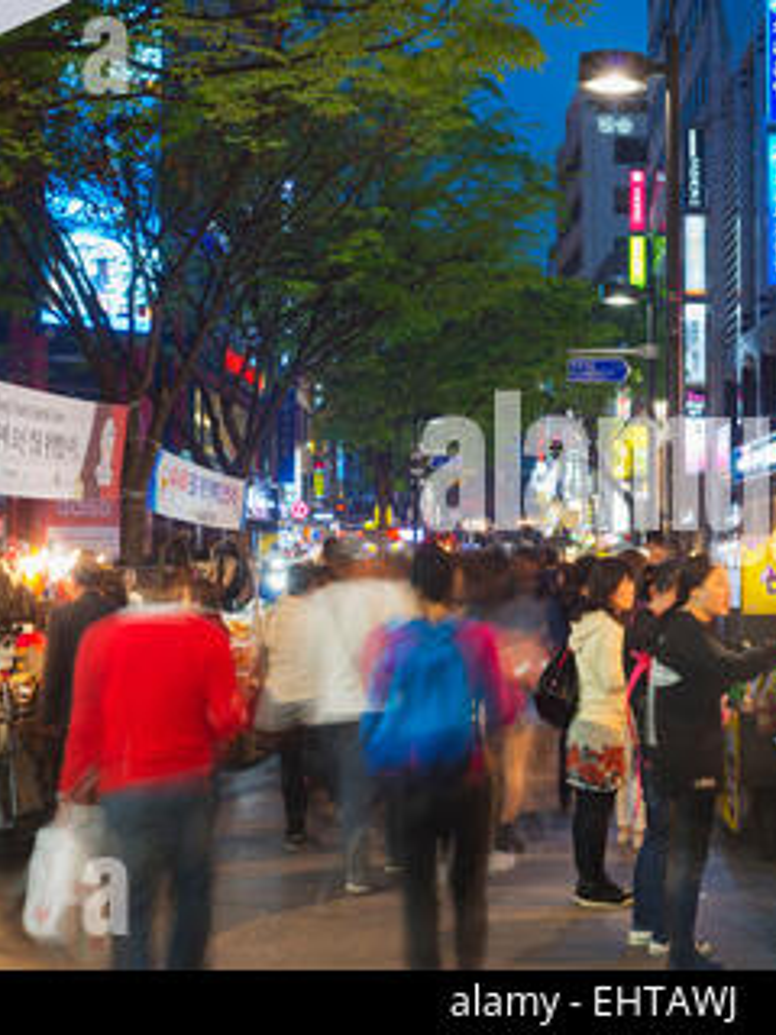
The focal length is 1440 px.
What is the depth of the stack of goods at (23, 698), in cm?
1080.1
